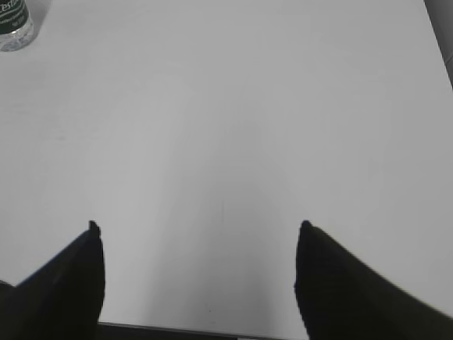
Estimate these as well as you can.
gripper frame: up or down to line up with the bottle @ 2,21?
up
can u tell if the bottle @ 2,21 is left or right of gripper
left
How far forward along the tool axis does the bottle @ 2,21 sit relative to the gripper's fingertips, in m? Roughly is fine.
0.32
